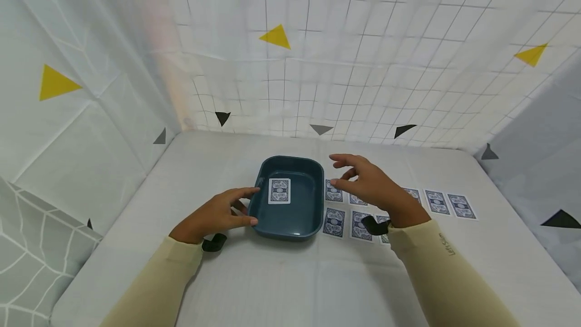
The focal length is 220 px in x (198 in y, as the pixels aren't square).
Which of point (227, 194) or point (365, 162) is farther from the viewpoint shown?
point (227, 194)

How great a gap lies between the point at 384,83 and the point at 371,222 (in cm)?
40.8

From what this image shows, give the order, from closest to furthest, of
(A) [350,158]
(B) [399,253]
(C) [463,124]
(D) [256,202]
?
(B) [399,253] → (A) [350,158] → (D) [256,202] → (C) [463,124]

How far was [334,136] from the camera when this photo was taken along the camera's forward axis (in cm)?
73.8

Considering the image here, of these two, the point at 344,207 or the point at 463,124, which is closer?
the point at 344,207

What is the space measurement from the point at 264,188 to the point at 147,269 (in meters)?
0.310

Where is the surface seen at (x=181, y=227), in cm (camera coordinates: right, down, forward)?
(-19.4, 13.0, 40.3)

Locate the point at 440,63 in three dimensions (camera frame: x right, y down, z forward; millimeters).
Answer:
(373, -267, 513)

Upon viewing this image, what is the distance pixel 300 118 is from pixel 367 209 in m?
0.357

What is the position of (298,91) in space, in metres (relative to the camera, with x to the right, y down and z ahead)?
(0.038, -0.228, 0.604)

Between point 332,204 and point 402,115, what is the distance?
371 millimetres

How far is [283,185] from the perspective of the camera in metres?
0.592

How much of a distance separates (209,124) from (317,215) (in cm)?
48.8

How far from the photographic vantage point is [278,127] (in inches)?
28.52

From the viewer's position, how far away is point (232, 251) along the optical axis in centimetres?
46.3

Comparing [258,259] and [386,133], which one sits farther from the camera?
[386,133]

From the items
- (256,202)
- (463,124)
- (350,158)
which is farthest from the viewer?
(463,124)

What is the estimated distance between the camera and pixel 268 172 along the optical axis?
61.1cm

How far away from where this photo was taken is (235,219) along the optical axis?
16.78 inches

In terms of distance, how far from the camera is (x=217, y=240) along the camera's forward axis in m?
0.448

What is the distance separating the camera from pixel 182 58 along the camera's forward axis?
0.548 m

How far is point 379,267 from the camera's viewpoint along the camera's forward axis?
18.05 inches

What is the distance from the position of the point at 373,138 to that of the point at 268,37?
0.473m
